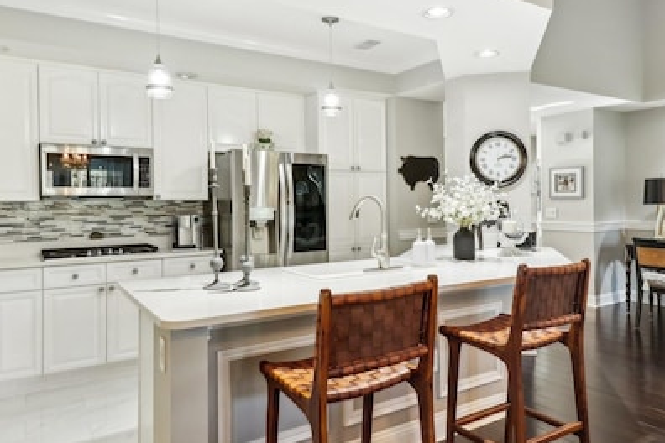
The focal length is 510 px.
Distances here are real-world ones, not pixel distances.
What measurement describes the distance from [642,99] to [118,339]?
5.64 metres

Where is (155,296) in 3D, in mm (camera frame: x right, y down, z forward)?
(-717, 305, 2150)

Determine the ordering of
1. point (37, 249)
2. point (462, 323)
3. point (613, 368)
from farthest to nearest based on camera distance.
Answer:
1. point (37, 249)
2. point (613, 368)
3. point (462, 323)

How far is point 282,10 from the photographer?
3800 mm

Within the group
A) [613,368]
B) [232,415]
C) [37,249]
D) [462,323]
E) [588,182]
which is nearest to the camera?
[232,415]

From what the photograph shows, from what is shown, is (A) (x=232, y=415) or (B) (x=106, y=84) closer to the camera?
(A) (x=232, y=415)

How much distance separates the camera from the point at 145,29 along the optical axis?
406cm

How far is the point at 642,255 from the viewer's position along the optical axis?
4758mm

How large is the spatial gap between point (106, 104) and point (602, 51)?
4.67 metres

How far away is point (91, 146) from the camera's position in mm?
4145

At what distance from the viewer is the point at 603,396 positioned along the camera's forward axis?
10.2ft

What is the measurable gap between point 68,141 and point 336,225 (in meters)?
2.46

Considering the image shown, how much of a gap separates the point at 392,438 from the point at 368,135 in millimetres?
3444

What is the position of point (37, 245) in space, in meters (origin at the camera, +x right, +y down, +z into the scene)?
(-2.36, 0.19, 4.32)

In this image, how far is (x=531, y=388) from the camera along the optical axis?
11.0ft

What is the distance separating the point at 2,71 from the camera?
12.7 feet

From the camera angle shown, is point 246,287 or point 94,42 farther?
point 94,42

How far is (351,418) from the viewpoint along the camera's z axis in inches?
93.0

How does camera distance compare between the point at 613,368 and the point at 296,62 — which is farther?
the point at 296,62

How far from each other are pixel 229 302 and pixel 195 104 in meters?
3.04

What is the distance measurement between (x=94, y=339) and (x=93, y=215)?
1.13 meters

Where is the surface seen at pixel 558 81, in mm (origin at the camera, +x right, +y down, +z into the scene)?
(2138, -1324, 4590)

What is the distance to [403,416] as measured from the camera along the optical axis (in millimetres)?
2540
